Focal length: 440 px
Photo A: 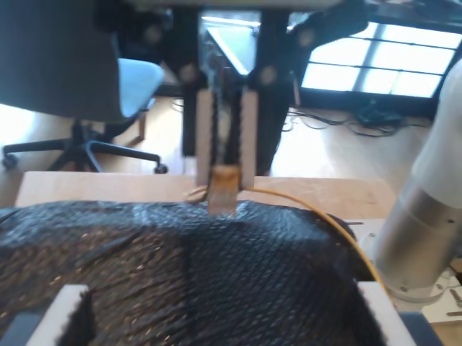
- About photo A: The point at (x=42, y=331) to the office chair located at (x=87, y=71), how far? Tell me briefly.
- Best guess: 1.149 m.
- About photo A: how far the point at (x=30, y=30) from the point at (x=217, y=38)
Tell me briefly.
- Roughly 0.962 m in a straight line.
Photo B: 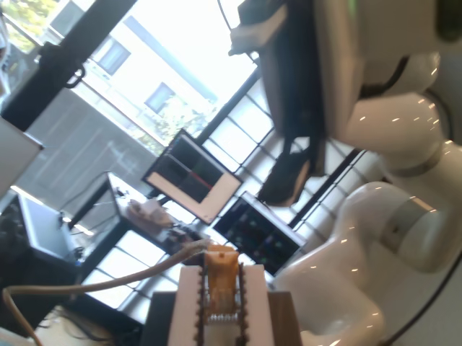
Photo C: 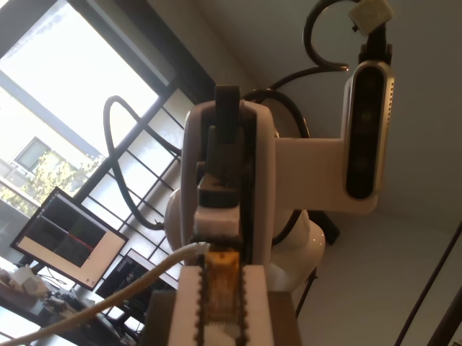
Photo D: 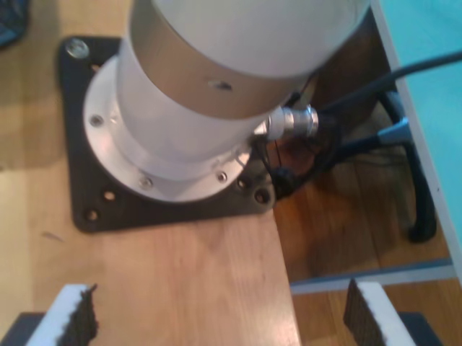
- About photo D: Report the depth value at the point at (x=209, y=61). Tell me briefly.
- Maybe 0.153 m.
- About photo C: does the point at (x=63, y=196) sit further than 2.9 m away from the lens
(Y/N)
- N
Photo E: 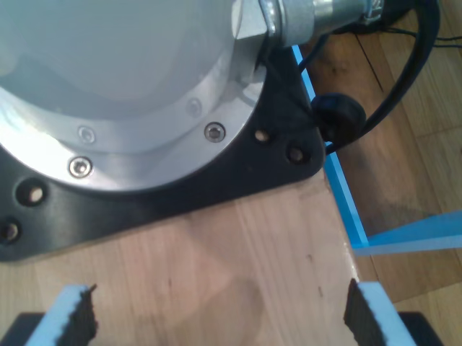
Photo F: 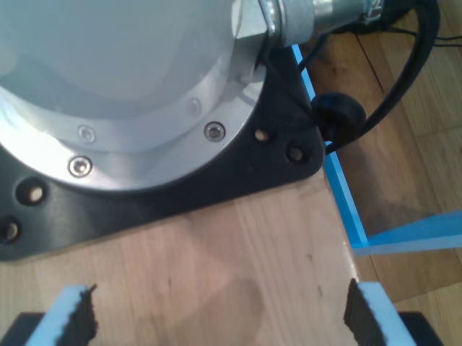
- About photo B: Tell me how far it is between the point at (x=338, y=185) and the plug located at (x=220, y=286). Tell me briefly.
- 2.769 m
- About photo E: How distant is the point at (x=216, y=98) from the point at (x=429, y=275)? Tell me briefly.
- They're about 1.023 m apart.
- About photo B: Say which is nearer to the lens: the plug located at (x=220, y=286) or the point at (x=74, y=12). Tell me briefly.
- It's the plug located at (x=220, y=286).
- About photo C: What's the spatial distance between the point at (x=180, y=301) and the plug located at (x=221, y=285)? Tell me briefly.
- It's about 0.015 m.
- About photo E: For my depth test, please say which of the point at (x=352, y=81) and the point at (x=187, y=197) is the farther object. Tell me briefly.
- The point at (x=352, y=81) is further away.
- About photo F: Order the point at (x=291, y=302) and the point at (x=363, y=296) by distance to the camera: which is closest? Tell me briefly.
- The point at (x=363, y=296) is closest.
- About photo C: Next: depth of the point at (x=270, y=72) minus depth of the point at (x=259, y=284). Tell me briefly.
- The gap is 3.119 m.
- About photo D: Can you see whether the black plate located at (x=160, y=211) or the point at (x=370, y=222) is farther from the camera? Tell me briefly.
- The point at (x=370, y=222).
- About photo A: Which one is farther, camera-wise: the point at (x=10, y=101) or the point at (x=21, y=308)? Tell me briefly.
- It would be the point at (x=10, y=101).
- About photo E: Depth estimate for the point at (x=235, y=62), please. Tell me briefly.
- About 0.125 m.
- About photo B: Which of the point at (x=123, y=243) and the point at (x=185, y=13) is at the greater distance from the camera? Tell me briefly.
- The farther one is the point at (x=185, y=13).
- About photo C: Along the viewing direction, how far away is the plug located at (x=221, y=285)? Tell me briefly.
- Roughly 0.124 m from the viewpoint.
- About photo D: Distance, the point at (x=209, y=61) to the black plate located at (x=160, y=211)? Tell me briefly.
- approx 0.157 m
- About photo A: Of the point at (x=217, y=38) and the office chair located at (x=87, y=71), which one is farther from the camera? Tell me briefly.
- The point at (x=217, y=38), by depth.
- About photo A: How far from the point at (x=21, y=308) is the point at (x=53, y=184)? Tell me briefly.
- Straight line: 0.277 m.
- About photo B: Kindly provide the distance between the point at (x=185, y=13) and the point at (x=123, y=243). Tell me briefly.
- 1.616 m
